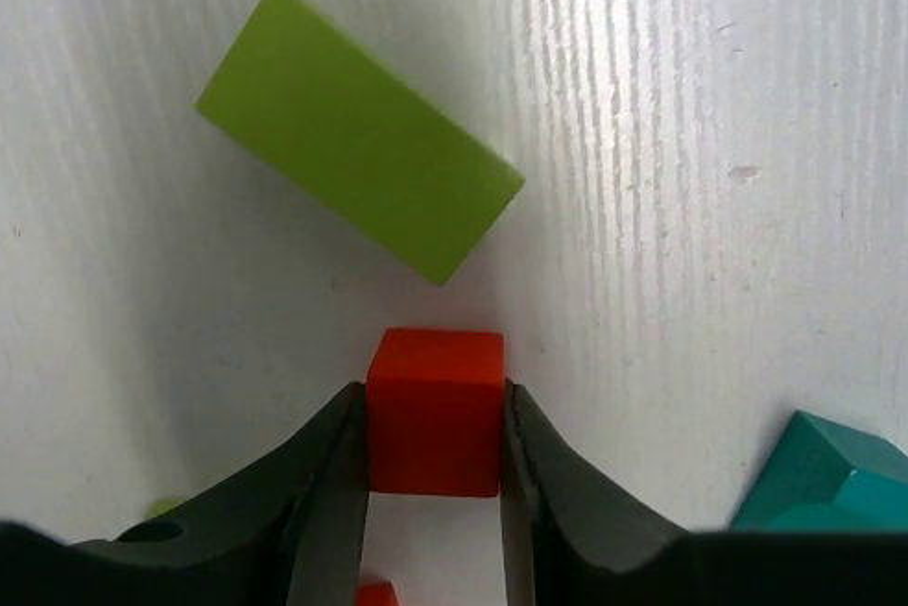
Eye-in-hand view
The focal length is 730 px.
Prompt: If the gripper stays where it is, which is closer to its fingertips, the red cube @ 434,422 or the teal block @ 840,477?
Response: the red cube

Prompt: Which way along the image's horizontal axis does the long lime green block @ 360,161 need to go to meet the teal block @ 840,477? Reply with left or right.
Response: right

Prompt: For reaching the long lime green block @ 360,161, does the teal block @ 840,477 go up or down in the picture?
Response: up

